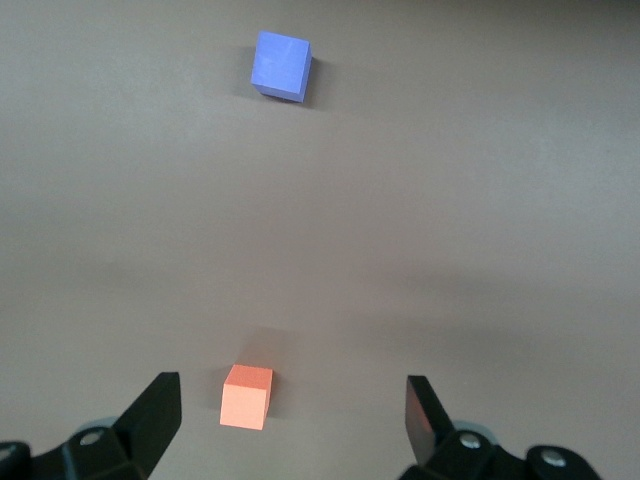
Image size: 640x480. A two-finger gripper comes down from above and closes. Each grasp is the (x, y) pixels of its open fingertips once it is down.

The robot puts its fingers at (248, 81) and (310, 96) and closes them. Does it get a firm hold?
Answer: Yes

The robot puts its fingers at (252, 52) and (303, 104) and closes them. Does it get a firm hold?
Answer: Yes

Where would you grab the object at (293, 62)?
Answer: [[250, 62], [314, 77]]

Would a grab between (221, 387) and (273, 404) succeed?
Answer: Yes

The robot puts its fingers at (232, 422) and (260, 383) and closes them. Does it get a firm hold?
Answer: No

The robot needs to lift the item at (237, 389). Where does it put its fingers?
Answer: [[220, 391], [275, 398]]

